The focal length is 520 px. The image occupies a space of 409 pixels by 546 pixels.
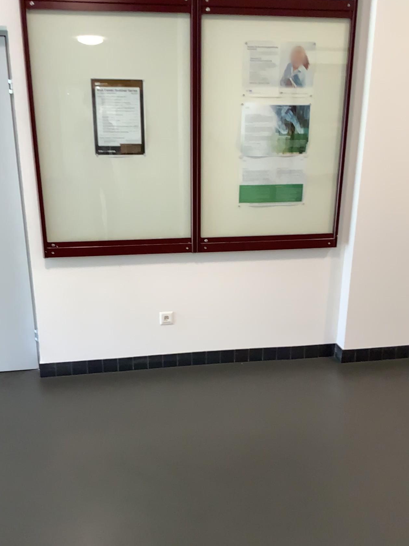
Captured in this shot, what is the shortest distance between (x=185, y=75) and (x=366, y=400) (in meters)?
2.14

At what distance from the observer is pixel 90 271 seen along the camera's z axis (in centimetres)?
317

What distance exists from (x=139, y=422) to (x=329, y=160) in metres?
1.93

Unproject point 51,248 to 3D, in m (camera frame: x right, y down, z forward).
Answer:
(-0.91, -0.14, 3.08)

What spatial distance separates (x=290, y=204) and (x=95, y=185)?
1202mm

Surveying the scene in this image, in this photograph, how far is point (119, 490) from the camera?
2271 millimetres

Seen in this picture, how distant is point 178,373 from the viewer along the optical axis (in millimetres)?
3373

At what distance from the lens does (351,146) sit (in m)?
3.20

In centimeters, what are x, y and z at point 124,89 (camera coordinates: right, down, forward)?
(-45, -102, 290)

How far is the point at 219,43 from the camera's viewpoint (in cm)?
292

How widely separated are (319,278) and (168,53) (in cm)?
168

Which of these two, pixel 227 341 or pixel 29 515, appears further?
pixel 227 341

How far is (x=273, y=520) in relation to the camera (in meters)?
2.11

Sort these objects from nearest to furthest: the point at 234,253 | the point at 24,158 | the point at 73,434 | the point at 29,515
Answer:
the point at 29,515, the point at 73,434, the point at 24,158, the point at 234,253

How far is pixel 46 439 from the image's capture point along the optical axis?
8.64 ft

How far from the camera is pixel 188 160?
10.1 feet

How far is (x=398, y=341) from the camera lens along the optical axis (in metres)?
3.57

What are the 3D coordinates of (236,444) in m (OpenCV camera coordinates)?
(0.16, 0.87, 2.62)

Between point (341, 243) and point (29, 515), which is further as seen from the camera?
point (341, 243)

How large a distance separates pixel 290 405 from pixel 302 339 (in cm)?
67

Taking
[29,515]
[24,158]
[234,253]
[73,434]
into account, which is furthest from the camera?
[234,253]

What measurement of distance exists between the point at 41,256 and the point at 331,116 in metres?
1.93

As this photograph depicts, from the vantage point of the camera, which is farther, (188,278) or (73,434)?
(188,278)
